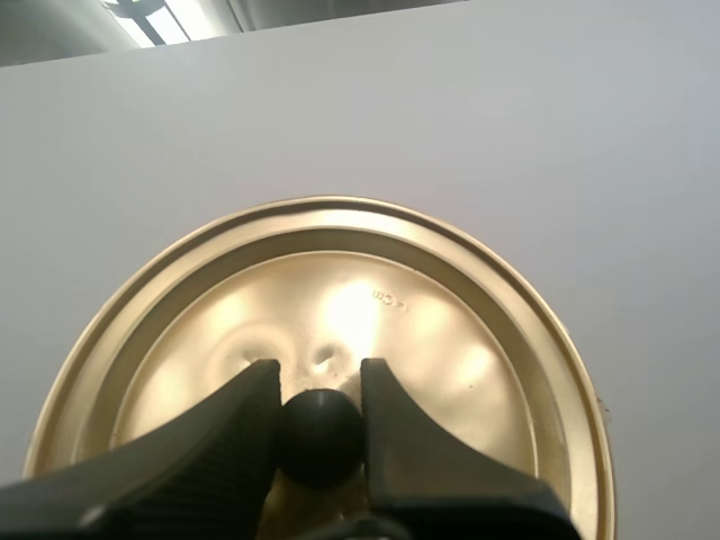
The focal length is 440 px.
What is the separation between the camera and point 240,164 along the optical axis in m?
0.389

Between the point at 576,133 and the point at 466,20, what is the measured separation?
0.154 metres

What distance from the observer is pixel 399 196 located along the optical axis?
1.186 feet

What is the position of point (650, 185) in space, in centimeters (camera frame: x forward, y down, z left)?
(35.5, -6.9, -23.2)

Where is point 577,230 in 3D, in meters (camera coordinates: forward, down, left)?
(0.343, -0.030, -0.165)

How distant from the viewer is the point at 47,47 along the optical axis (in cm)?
207.5

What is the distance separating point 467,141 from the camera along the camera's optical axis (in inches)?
14.85

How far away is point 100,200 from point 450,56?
34.6 cm

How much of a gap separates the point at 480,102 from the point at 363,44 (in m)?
0.128

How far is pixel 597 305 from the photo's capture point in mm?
318

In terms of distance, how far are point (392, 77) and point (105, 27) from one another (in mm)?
2220

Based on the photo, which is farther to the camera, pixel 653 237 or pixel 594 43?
pixel 594 43

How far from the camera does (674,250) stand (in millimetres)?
329

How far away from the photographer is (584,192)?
0.358m

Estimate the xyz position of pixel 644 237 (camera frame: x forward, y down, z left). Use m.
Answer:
(0.334, -0.024, -0.213)

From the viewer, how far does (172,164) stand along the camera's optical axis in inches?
15.58

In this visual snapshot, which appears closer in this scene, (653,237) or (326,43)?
(653,237)

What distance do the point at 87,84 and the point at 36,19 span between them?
2097mm

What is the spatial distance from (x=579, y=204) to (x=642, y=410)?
0.529ft

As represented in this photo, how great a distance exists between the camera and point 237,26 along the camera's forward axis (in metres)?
2.190

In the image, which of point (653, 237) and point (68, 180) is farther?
point (68, 180)
